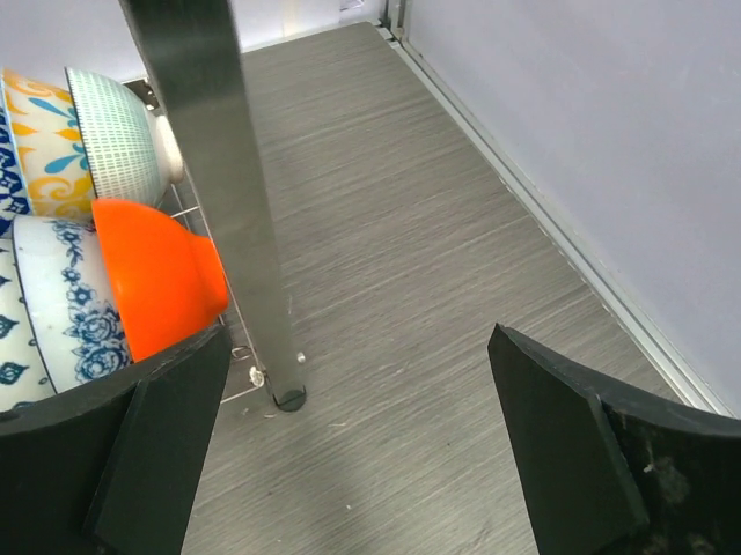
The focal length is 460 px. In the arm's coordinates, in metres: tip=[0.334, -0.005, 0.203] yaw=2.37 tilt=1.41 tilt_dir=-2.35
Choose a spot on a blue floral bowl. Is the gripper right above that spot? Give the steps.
Blue floral bowl: pixel (75, 320)
Going straight down, the gripper lands at: (353, 448)
Offset right in the picture ≈ -0.127 m
Offset up in the picture ≈ 0.029 m
Picture right, in the arm's axes = (cos(yaw), sin(yaw)) = (cos(2.37), sin(2.37)) = (-0.717, 0.697)
Picture up, in the arm's axes = (-sin(yaw), cos(yaw)) = (-0.697, -0.717)
Move = offset right × picture right + offset up × picture up = -0.127 × (-0.717, 0.697) + 0.029 × (-0.697, -0.717) = (0.071, -0.109) m
Goal = tip + move = (0.334, -0.005) + (0.071, -0.109) = (0.405, -0.114) m
Length of the move = √(0.071² + (-0.109)²) = 0.130 m
Lined up (within 0.02 m)? 0.130 ≥ 0.02, so no
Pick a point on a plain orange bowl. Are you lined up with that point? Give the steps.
Plain orange bowl: pixel (166, 272)
Going straight down, the gripper lands at: (353, 448)
Offset right in the picture ≈ -0.096 m
Offset up in the picture ≈ 0.060 m
Picture right, in the arm's axes = (cos(yaw), sin(yaw)) = (cos(2.37), sin(2.37)) = (-0.717, 0.697)
Picture up, in the arm's axes = (-sin(yaw), cos(yaw)) = (-0.697, -0.717)
Move = offset right × picture right + offset up × picture up = -0.096 × (-0.717, 0.697) + 0.060 × (-0.697, -0.717) = (0.027, -0.110) m
Goal = tip + move = (0.334, -0.005) + (0.027, -0.110) = (0.361, -0.115) m
Length of the move = √(0.027² + (-0.110)²) = 0.113 m
Lined up (within 0.02 m)? 0.113 ≥ 0.02, so no
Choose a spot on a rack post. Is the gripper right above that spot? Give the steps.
Rack post: pixel (186, 39)
Going straight down, the gripper lands at: (353, 448)
Offset right in the picture ≈ -0.035 m
Offset up in the picture ≈ 0.027 m
Picture right, in the arm's axes = (cos(yaw), sin(yaw)) = (cos(2.37), sin(2.37)) = (-0.717, 0.697)
Picture up, in the arm's axes = (-sin(yaw), cos(yaw)) = (-0.697, -0.717)
Move = offset right × picture right + offset up × picture up = -0.035 × (-0.717, 0.697) + 0.027 × (-0.697, -0.717) = (0.006, -0.044) m
Goal = tip + move = (0.334, -0.005) + (0.006, -0.044) = (0.340, -0.049) m
Length of the move = √(0.006² + (-0.044)²) = 0.044 m
Lined up (within 0.02 m)? 0.044 ≥ 0.02, so no
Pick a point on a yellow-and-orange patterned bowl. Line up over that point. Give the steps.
Yellow-and-orange patterned bowl: pixel (39, 109)
Going straight down, the gripper lands at: (353, 448)
Offset right in the picture ≈ -0.186 m
Offset up in the picture ≈ 0.160 m
Picture right, in the arm's axes = (cos(yaw), sin(yaw)) = (cos(2.37), sin(2.37)) = (-0.717, 0.697)
Picture up, in the arm's axes = (-sin(yaw), cos(yaw)) = (-0.697, -0.717)
Move = offset right × picture right + offset up × picture up = -0.186 × (-0.717, 0.697) + 0.160 × (-0.697, -0.717) = (0.022, -0.244) m
Goal = tip + move = (0.334, -0.005) + (0.022, -0.244) = (0.356, -0.249) m
Length of the move = √(0.022² + (-0.244)²) = 0.245 m
Lined up before the move (within 0.02 m)? 0.245 ≥ 0.02, so no
